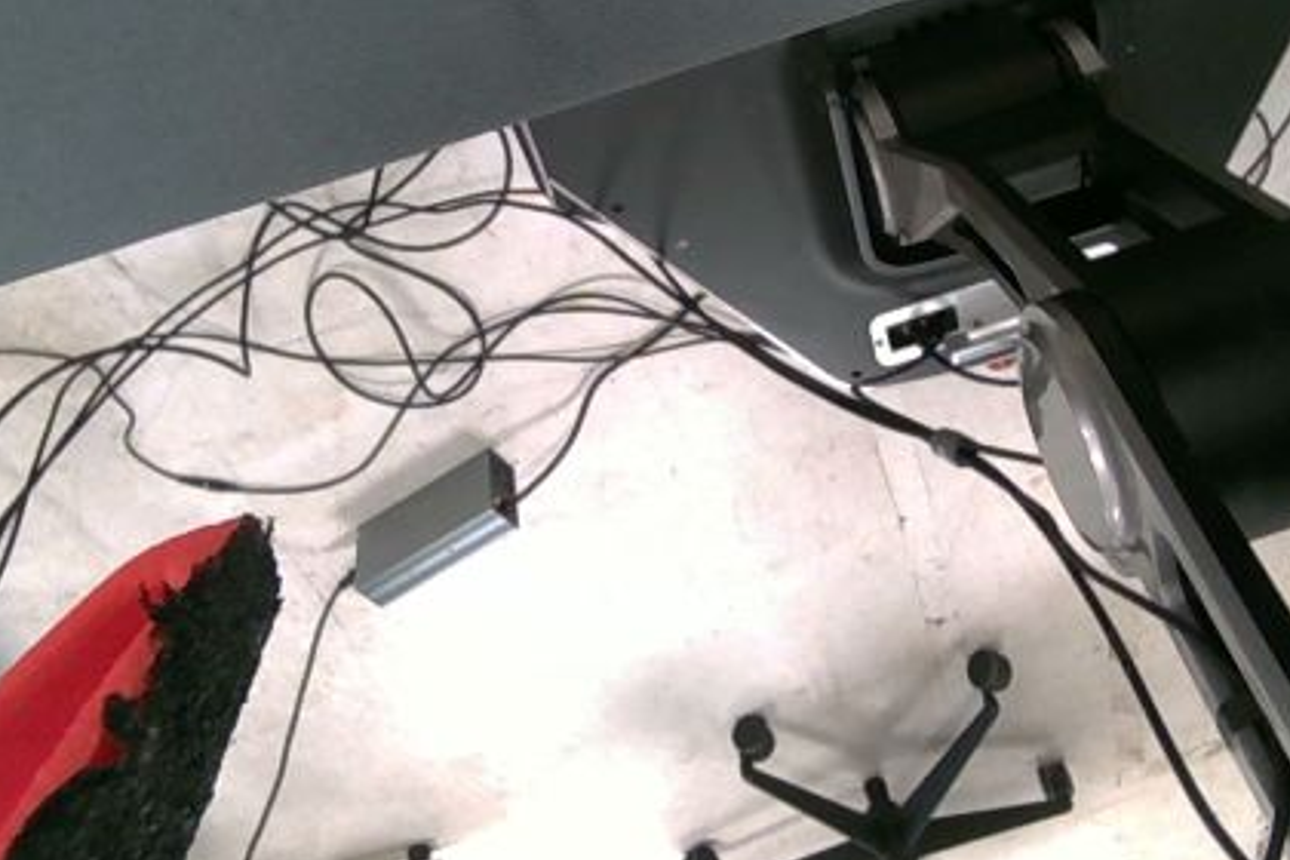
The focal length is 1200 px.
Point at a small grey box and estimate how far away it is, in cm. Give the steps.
Pixel: (456, 514)
Edge pixels: (412, 492), (453, 561)
Size in the image = sqrt((453 - 412)^2 + (561 - 492)^2) = 80 px
Actual size ≈ 10.0 cm
Distance = focal length * actual size / size in the image = 1200 * 10.0 / 80 = 150.0 cm
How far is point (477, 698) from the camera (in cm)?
172.6
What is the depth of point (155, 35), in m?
0.168
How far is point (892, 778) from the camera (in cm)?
206.1
